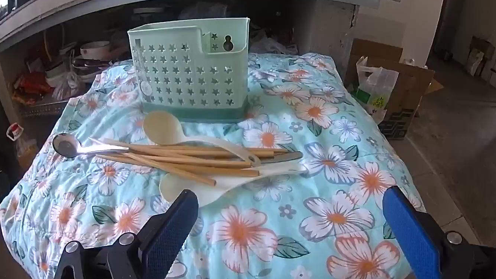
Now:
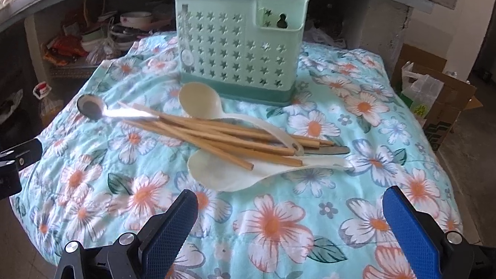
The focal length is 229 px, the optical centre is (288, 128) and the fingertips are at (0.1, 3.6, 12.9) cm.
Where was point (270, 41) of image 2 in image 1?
[217, 64]
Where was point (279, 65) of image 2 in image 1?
[228, 85]
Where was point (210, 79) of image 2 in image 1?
[169, 106]
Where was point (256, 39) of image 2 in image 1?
[205, 64]
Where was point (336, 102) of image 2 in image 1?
[287, 111]
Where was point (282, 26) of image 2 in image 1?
[228, 48]
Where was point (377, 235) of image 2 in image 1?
[335, 228]
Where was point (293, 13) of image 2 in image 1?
[236, 35]
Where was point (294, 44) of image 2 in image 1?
[240, 64]
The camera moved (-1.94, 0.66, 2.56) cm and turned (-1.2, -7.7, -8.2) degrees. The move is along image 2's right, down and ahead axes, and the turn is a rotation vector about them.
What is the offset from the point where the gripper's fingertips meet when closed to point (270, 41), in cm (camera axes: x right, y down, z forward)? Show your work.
Match in image 1: (217, 64)
Lens distortion: small
Without the rotation = (217, 64) rotated by (1.2, 7.7, 8.2) degrees = (259, 54)
Disparity in y = 54 - 41 = 13 px
Pixels from centre = 54 - 128 = -74 px
Depth = (focal length * move down - pixels from centre * move ahead) / disparity = (229 * 0.66 - (-74) * 2.56) / 13 = (151.14 - (-189.44)) / 13 = 340.58 / 13 = 26.2 cm
Right of the camera ~ -2.2 cm
Down from the camera ~ -10.5 cm
From the fingertips = (right, down, depth) - fingertips = (-2.2, -10.5, 26.2) - (0.1, 3.6, 12.9) = (-2.3, -14.1, 13.3) cm
Between the fingers? no
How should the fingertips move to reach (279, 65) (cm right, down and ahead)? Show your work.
Match in image 1: (228, 85)
Lens distortion: too large to triangulate
Estimated depth ~ 27.7 cm
Right of the camera ~ -1.2 cm
Down from the camera ~ -7.8 cm
From the fingertips = (right, down, depth) - fingertips = (-1.2, -7.8, 27.7) - (0.1, 3.6, 12.9) = (-1.3, -11.4, 14.8) cm
Between the fingers? no
